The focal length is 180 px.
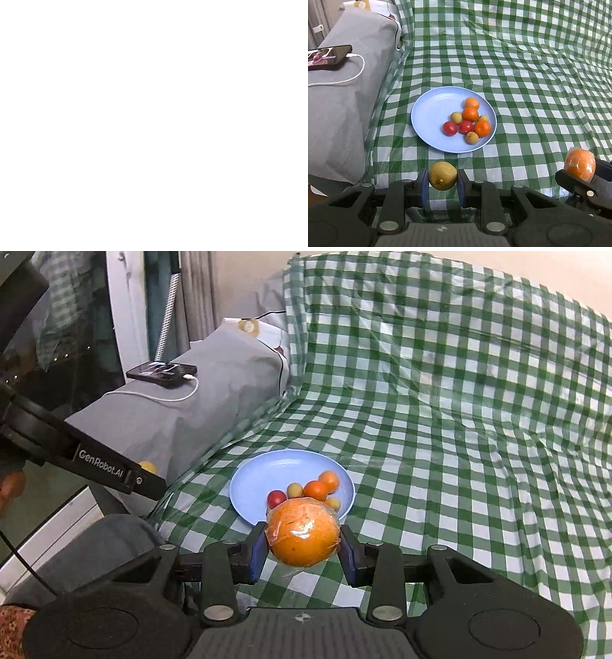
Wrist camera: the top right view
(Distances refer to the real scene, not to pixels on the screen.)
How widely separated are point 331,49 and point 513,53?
61.8 centimetres

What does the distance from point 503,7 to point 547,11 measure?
0.705 ft

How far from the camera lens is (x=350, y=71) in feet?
0.971

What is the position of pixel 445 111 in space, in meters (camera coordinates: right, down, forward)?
(-0.036, -0.031, 0.439)

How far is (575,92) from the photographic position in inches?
22.64

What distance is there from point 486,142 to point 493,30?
0.517 meters

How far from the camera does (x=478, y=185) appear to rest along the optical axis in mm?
100

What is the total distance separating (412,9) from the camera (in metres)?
0.570

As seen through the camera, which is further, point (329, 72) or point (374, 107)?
point (374, 107)

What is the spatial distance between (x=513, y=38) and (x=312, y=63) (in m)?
0.718

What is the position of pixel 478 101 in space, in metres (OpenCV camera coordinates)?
(0.046, -0.054, 0.446)

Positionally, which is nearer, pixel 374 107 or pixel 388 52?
pixel 374 107

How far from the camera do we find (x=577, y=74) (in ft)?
2.038

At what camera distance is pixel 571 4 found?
0.579 m

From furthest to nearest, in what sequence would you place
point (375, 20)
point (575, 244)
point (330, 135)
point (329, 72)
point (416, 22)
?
point (416, 22)
point (375, 20)
point (329, 72)
point (330, 135)
point (575, 244)

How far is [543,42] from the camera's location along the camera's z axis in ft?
2.332

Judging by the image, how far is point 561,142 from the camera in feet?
1.400

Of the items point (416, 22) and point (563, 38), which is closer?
point (416, 22)

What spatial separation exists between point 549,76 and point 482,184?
63.4 centimetres

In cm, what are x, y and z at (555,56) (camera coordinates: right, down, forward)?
(42.7, -29.5, 68.2)

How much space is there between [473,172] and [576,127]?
1.177ft

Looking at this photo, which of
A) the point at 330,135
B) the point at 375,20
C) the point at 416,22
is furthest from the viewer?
the point at 416,22

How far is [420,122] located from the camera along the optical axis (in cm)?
40.2
